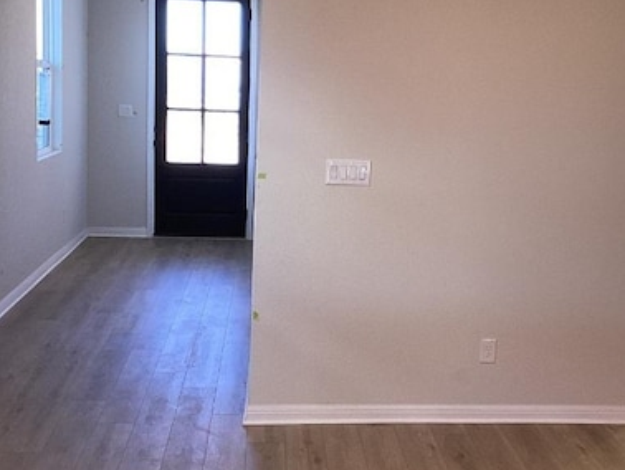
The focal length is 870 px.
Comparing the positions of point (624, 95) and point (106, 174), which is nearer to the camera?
point (624, 95)

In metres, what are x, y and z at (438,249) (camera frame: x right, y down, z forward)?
(0.55, 0.06, 3.73)

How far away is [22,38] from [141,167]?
2.54 metres

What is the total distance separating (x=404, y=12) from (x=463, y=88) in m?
0.41

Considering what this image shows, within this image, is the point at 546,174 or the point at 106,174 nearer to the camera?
the point at 546,174

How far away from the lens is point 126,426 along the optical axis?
3.78m

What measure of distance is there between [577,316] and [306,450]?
4.36 ft

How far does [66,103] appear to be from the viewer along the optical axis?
23.0 feet

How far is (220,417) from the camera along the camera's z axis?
12.7 ft

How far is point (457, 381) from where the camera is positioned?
383cm

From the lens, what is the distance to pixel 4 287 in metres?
5.44

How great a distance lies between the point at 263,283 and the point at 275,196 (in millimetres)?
380

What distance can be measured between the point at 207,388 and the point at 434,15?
2.04m

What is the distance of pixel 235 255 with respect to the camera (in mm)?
7400

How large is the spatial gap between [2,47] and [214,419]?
8.60 ft

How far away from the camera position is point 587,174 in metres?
3.69

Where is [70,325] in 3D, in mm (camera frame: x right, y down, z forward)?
(-1405, 522, 5245)

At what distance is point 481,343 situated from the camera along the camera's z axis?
3.81 m

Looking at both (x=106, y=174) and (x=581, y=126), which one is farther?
(x=106, y=174)

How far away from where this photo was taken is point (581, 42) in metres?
3.58

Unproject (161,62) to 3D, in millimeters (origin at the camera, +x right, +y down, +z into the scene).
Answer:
(-1357, -1561, 7909)
